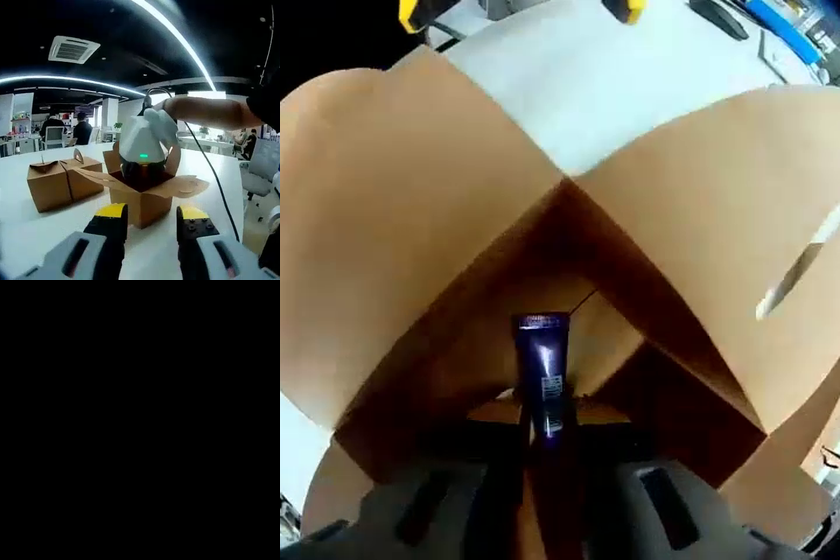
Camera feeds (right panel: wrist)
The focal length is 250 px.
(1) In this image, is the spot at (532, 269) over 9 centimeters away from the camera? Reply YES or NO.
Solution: YES
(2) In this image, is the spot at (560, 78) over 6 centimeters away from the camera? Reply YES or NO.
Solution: YES
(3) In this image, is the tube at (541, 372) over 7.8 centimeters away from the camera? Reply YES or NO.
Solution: YES
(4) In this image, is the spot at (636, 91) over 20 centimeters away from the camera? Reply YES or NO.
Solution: NO
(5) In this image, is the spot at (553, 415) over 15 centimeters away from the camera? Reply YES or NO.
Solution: NO
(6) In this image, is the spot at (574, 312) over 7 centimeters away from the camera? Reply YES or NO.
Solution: YES
